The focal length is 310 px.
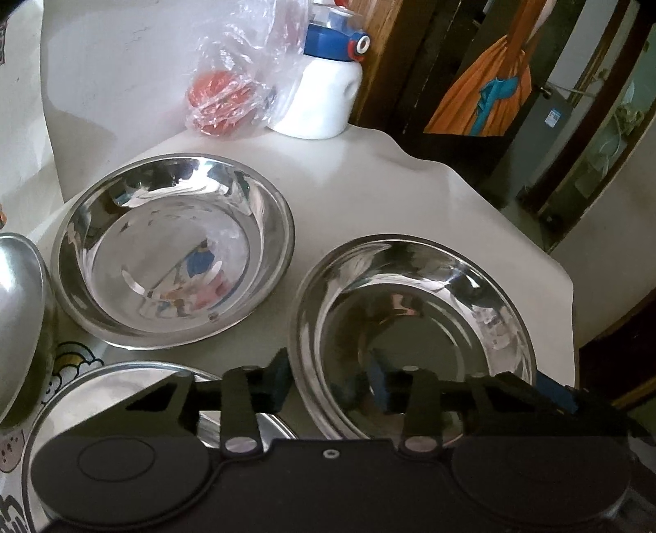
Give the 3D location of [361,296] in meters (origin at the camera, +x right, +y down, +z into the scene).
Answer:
(0.019, 0.009, 0.195)

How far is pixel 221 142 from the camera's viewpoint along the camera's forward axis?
282mm

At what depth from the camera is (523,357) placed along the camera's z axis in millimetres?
164

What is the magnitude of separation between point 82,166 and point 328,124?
0.861ft

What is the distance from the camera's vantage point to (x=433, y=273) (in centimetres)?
20.8

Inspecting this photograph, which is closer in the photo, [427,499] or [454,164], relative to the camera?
[427,499]

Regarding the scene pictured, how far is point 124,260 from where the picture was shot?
165 millimetres

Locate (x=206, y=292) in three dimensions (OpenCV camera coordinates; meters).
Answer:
(-0.074, 0.006, 0.174)

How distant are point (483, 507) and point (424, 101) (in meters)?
0.70

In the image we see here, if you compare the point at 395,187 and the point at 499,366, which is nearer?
the point at 499,366

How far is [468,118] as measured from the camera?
0.73 meters

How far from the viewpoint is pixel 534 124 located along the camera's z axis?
1189 mm

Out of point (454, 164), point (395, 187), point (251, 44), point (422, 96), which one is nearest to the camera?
point (251, 44)

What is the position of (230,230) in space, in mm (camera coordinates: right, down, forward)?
(-70, -36, 203)

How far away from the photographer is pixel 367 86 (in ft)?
1.17

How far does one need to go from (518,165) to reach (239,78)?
174.6 centimetres

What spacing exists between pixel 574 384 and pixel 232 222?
34.1cm

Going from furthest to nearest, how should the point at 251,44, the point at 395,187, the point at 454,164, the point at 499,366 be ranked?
the point at 454,164, the point at 395,187, the point at 251,44, the point at 499,366

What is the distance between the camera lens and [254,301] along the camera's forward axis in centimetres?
15.8

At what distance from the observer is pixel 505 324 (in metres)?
0.18

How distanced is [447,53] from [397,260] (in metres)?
0.56

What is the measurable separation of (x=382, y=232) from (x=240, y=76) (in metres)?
0.20

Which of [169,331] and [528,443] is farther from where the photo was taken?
[169,331]
